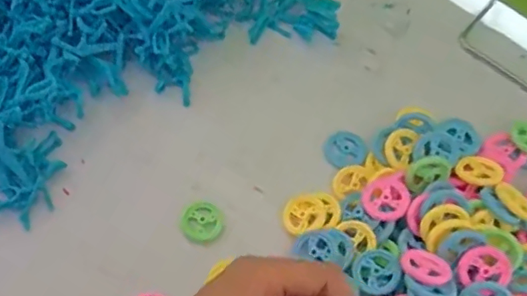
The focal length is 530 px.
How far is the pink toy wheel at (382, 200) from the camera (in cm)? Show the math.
Edge pixels: (360, 197), (411, 197)
Physical size ≈ 3.4 cm
Size in the image = 411 − 360 = 51 px
Distance from the camera = focal length × physical size ÷ size in the image = 530 × 3.4 ÷ 51 = 35.3 cm
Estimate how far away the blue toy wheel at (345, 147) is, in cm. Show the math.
Edge pixels: (322, 149), (368, 149)
Physical size ≈ 3.3 cm
Size in the image = 368 − 322 = 46 px
Distance from the camera = focal length × physical size ÷ size in the image = 530 × 3.3 ÷ 46 = 38.0 cm
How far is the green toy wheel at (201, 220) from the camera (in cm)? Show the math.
Edge pixels: (179, 223), (224, 223)
Physical size ≈ 3.1 cm
Size in the image = 224 − 179 = 45 px
Distance from the camera = focal length × physical size ÷ size in the image = 530 × 3.1 ÷ 45 = 36.5 cm
